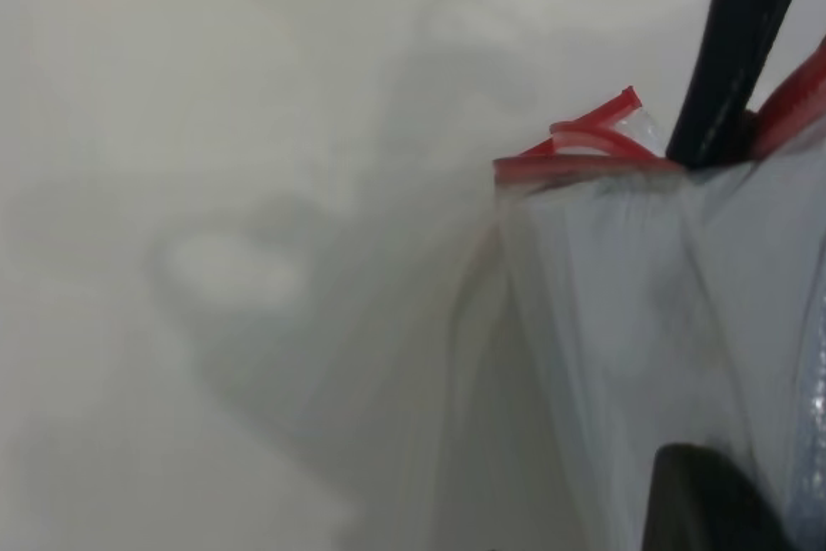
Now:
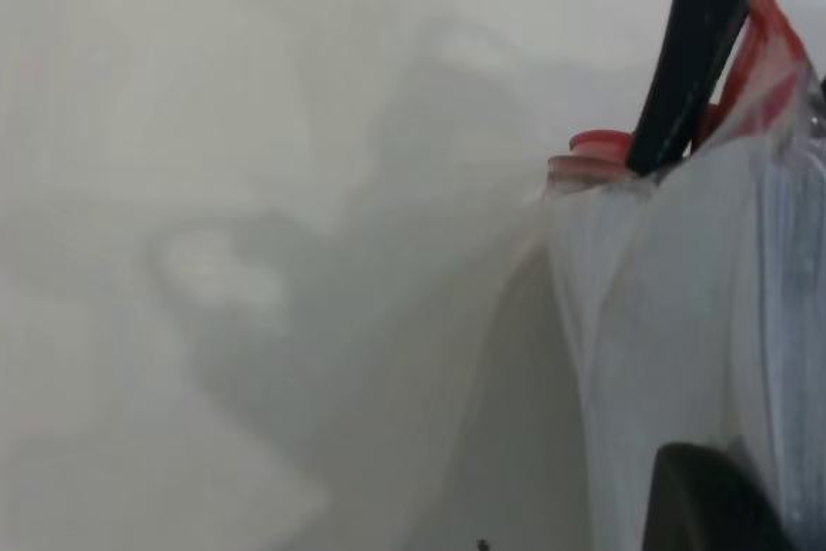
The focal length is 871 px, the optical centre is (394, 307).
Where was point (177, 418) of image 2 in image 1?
[173, 439]
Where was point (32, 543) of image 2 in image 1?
out of view
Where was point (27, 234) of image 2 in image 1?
[7, 255]
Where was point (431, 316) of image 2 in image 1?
[433, 310]
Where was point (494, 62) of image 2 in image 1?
[487, 32]
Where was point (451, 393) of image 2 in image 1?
[457, 391]
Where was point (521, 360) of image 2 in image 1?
[529, 350]
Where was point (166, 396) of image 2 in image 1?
[160, 415]
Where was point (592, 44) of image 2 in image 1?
[590, 5]
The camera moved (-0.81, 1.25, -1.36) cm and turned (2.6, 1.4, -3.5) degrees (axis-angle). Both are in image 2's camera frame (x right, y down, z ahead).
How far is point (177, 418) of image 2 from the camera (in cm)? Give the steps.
Same point in image 1: (173, 439)
Lens distortion: small
Without the rotation = (173, 439) rotated by (-2.6, -1.4, 3.5) degrees = (139, 466)
Disparity in y = 466 - 418 = 48 px
Pixels from centre = 466 - 307 = 159 px
Depth = (focal length × move down - pixels from centre × move ahead) / disparity = (871 × 1.25 - 159 × (-1.36)) / 48 = (1088.75 - (-216.24)) / 48 = 1304.99 / 48 = 27.2 cm
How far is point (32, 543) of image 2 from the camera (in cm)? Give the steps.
Same point in image 1: out of view, so can't triangulate
Estimated depth ≈ 24.8 cm
